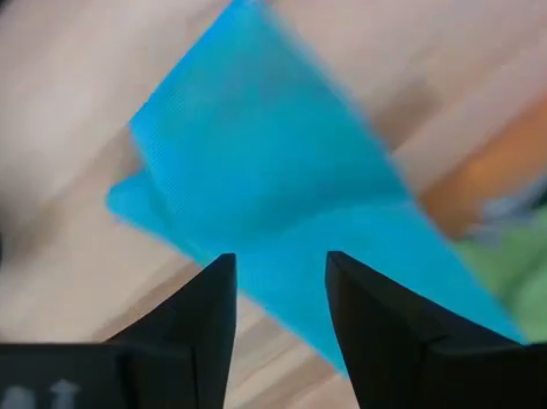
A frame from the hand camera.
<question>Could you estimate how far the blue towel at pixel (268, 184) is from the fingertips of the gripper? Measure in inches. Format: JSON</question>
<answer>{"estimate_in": 5.0}</answer>
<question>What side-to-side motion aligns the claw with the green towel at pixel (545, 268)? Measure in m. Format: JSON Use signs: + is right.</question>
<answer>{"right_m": 0.152}</answer>
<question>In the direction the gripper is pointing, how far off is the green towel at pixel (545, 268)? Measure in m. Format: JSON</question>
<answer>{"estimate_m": 0.081}</answer>
